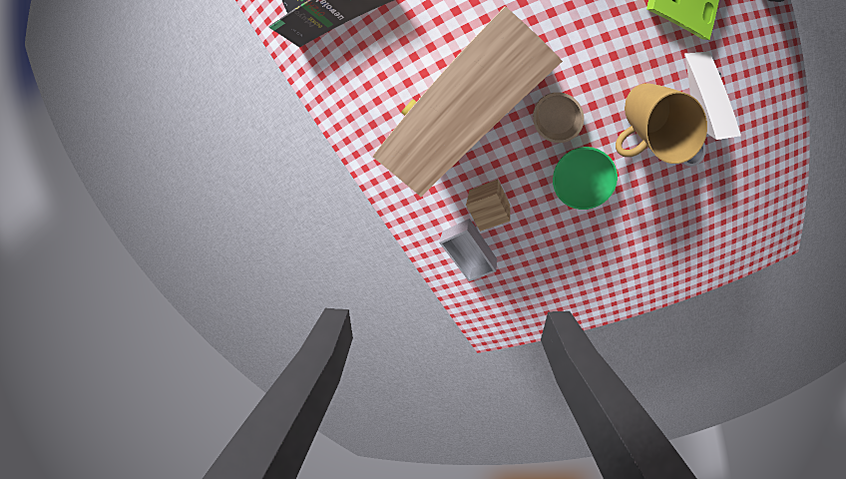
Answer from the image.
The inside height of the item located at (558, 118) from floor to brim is 1.6 centimetres.
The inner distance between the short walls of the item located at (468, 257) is 9.4 centimetres.
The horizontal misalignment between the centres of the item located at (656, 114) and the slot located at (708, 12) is 18.6 centimetres.
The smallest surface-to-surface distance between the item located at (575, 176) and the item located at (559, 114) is 1.4 centimetres.
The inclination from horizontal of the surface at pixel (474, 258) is 0°.
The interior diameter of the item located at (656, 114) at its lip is 9.0 centimetres.
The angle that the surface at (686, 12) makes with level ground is 0°.
